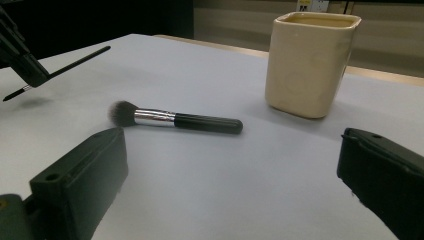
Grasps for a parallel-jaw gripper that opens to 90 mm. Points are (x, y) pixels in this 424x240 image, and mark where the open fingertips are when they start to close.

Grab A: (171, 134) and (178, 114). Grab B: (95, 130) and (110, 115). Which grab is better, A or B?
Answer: A

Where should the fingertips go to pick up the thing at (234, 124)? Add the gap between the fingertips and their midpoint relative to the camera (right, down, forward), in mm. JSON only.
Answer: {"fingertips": [[170, 138], [180, 111]], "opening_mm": 56, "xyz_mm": [-43, 6, 263]}

